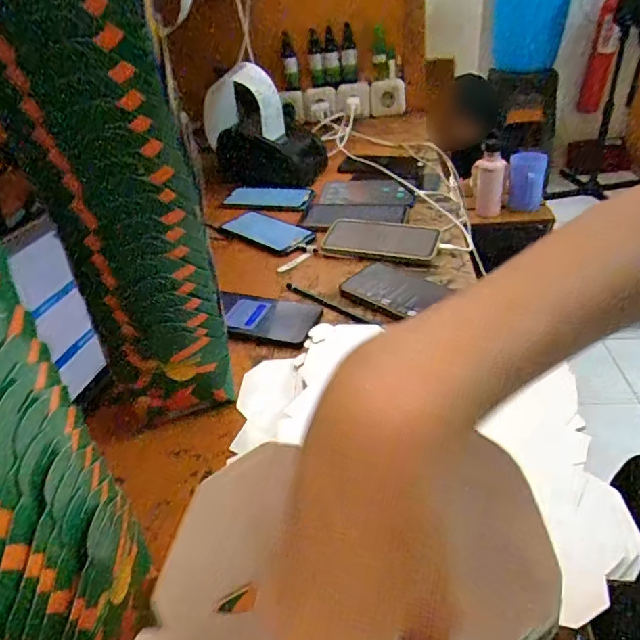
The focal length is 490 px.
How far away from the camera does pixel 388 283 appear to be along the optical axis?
1.987 ft

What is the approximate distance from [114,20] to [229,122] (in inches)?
27.33

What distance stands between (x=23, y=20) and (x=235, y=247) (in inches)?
18.81

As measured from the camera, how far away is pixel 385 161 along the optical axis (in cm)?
99.1

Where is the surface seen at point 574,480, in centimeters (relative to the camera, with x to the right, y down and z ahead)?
(19.0, 12.0, 36.8)

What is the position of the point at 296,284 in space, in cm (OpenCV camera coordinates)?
(-3.1, -4.8, 66.1)

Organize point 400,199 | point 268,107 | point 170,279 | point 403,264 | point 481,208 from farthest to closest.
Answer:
1. point 481,208
2. point 268,107
3. point 400,199
4. point 403,264
5. point 170,279

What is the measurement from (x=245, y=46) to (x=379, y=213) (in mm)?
428

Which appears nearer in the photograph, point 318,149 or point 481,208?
point 318,149

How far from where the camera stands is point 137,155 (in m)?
0.305

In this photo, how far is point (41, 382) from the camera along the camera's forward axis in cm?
20.5

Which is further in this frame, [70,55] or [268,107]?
[268,107]

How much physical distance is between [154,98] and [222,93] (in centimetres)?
66.4

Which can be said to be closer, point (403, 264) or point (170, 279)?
point (170, 279)

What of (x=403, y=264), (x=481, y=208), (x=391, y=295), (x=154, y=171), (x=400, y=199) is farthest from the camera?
(x=481, y=208)

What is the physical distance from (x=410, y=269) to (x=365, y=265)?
6.2cm

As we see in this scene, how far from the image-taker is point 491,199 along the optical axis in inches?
62.28

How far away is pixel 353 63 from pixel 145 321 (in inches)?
39.35

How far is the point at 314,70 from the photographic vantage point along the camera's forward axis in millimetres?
1207

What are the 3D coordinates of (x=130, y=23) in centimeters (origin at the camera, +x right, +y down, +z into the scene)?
(-10.4, -16.3, 27.0)

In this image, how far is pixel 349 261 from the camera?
681mm

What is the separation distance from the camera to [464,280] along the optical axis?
24.52 inches

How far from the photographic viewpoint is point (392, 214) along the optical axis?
80.1cm
